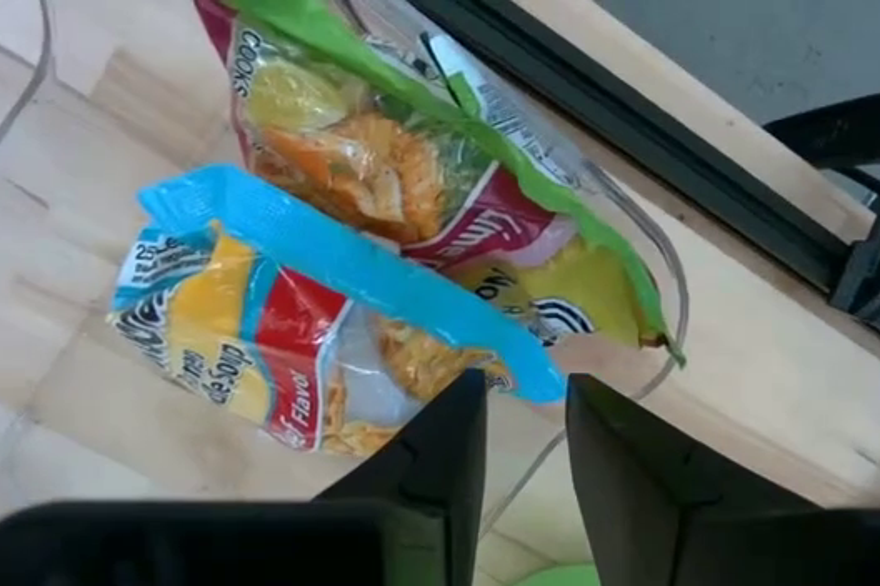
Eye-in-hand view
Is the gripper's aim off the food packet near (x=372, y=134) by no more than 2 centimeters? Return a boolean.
false
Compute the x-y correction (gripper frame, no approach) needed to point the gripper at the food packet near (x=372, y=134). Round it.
left: 3 centimeters, up: 5 centimeters
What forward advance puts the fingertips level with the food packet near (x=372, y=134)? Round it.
approximately 2 centimeters
